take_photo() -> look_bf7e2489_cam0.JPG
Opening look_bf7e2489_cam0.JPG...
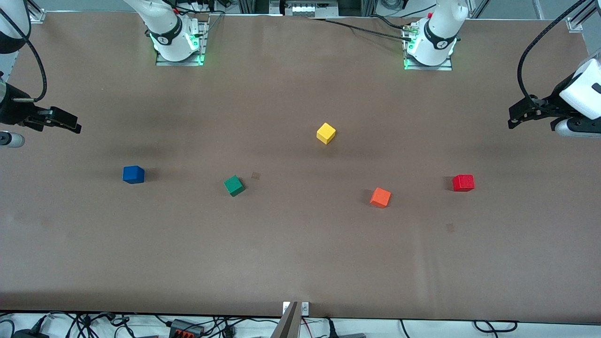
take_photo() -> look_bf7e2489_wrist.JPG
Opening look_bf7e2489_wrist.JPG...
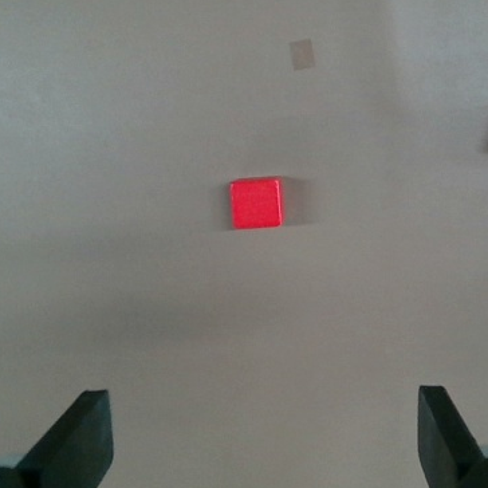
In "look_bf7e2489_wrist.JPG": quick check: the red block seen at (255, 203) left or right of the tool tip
left
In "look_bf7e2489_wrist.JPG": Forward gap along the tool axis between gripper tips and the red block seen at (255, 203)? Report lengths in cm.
36.8 centimeters
